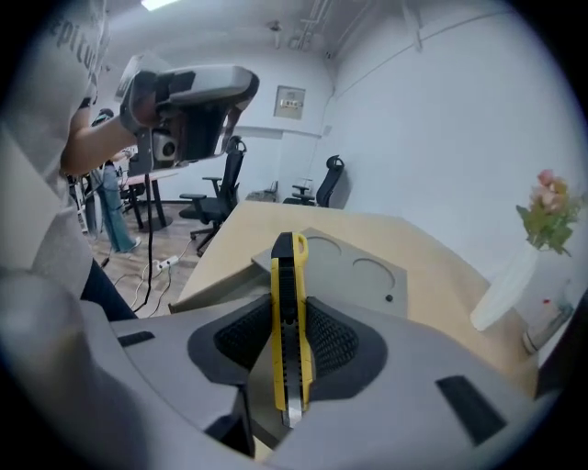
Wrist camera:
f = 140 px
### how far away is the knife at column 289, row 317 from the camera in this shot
0.09 meters

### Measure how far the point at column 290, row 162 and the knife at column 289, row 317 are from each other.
2.68 meters

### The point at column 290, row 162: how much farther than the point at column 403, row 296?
2.24 meters

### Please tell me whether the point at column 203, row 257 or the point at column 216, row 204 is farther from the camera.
the point at column 216, row 204

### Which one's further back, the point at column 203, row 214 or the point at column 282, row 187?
the point at column 282, row 187

